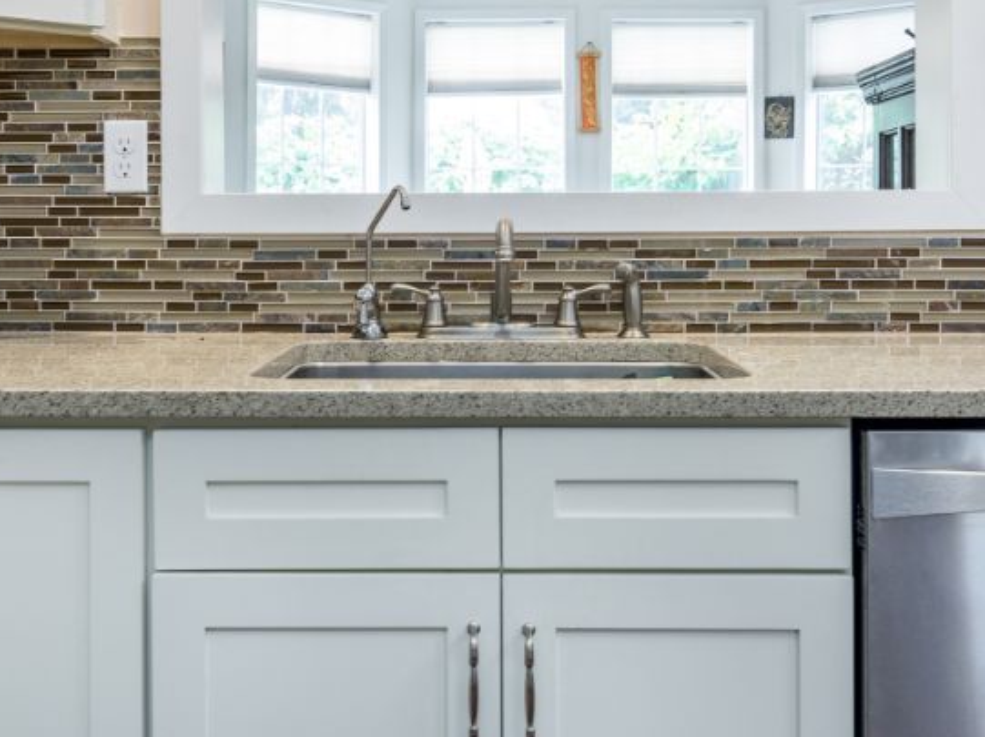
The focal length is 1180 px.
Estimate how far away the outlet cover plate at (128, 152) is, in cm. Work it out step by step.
Endpoints: (125, 119), (125, 193)
Actual size ≈ 11.9 cm
Apparent size = 193 - 119 = 74 px
Depth = focal length · actual size / apparent size = 1180 · 11.9 / 74 = 189.8 cm
